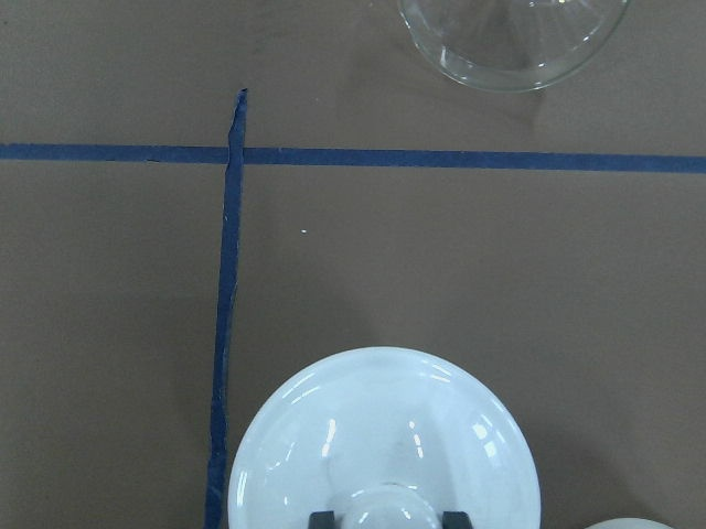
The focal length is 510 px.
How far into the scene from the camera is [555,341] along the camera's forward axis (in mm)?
270

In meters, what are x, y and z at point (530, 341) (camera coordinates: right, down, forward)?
(0.093, 0.039, 0.270)

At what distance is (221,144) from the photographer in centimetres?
28.8

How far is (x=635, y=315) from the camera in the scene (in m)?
0.272

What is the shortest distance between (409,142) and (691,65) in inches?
6.63

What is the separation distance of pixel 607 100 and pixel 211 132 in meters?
0.224

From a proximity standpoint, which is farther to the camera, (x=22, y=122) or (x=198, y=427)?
(x=22, y=122)

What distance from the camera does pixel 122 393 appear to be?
269 millimetres

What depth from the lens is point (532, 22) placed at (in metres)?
0.297

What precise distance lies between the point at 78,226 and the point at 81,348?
0.067 meters

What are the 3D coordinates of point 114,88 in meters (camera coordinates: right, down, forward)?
(-0.138, -0.103, 0.295)

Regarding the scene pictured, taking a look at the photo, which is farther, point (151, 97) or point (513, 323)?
point (151, 97)

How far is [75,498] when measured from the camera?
26.1 cm

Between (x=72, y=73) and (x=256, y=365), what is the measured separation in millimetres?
201

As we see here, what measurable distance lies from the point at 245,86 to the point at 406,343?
0.171 m

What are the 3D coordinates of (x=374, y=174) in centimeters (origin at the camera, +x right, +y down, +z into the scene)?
(1.2, -5.2, 28.4)

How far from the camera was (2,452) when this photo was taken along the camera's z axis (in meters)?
0.267

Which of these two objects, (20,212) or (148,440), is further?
(20,212)

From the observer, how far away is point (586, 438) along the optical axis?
0.862 feet

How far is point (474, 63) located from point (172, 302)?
0.215 metres

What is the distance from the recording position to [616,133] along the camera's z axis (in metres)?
0.286
